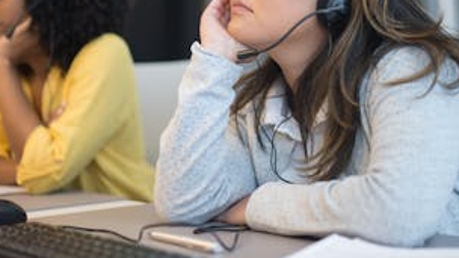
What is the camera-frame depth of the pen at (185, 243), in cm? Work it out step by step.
Edge pixels: (148, 234), (223, 250)
Real span parallel to the image plane: about 9.1 cm
Apparent span = sqrt((223 - 148)^2 + (250 - 234)^2) = 77 px
Focal length: about 660 px
Distance = focal length * real span / apparent span = 660 * 9.1 / 77 = 78.0 cm
